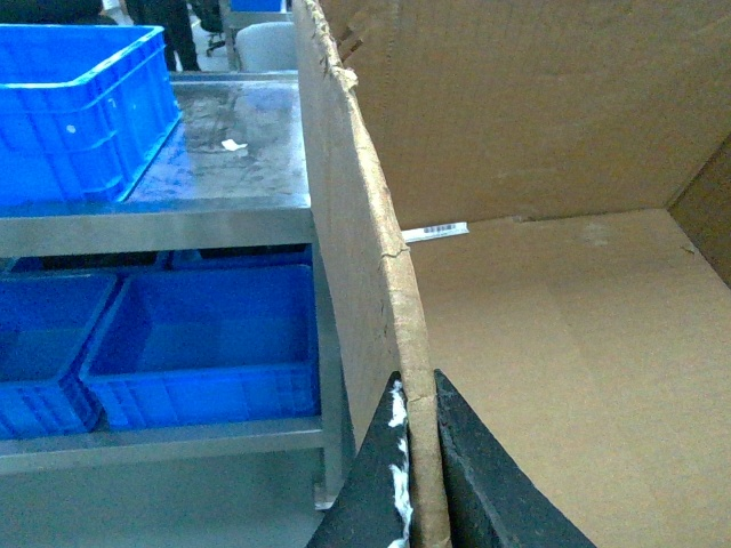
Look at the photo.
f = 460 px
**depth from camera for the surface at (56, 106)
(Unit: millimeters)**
560 millimetres.

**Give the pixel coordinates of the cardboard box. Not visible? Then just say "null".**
(549, 343)

